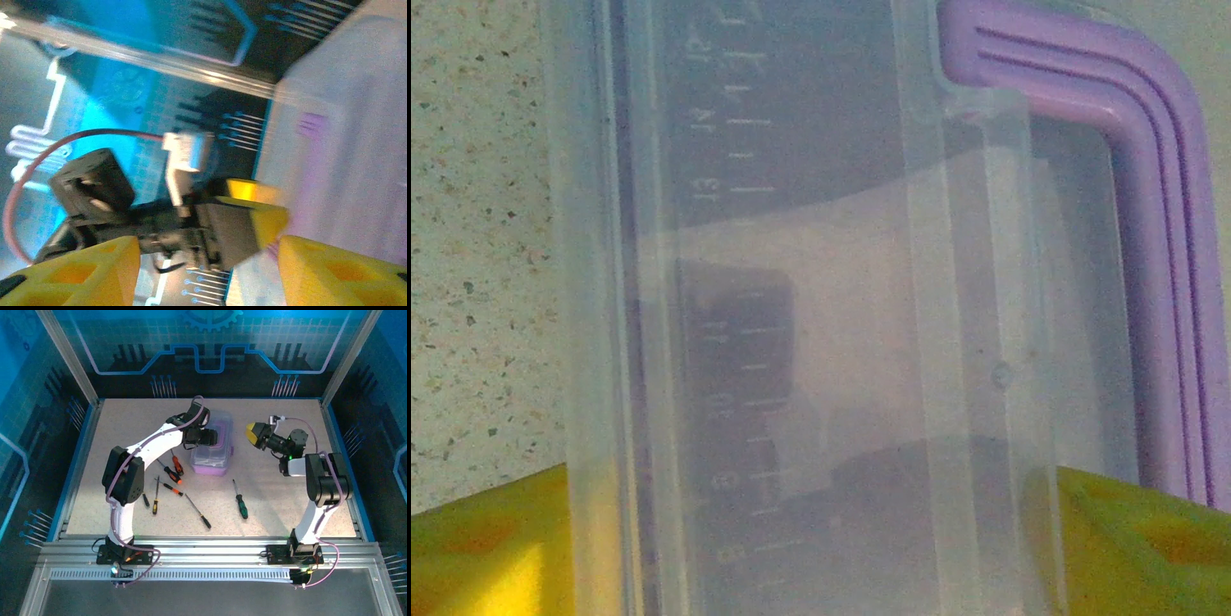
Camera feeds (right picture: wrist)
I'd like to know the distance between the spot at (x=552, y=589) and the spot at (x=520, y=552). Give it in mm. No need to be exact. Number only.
11

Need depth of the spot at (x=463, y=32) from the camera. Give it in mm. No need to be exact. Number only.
178

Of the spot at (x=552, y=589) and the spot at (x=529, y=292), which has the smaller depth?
spot at (x=552, y=589)

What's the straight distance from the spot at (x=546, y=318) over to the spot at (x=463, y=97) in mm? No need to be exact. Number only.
84

